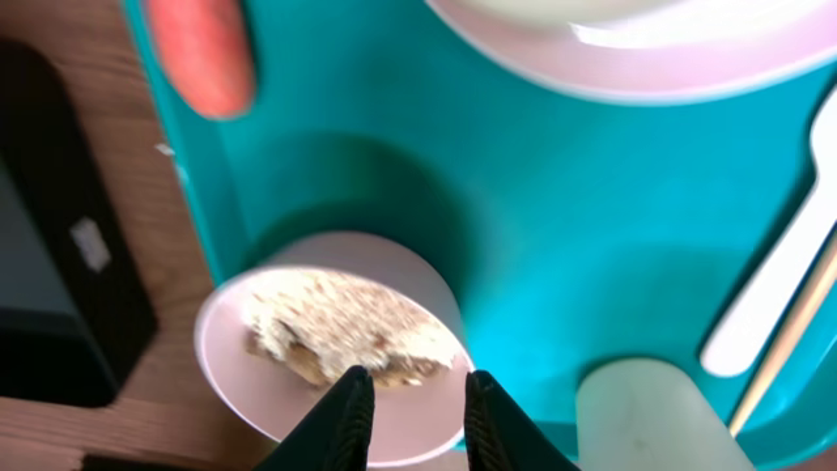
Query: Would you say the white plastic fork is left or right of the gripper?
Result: Right.
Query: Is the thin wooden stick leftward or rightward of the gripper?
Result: Right.
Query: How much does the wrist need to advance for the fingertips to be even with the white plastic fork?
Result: 75 mm.
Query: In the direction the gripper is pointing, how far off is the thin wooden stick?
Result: 78 mm.
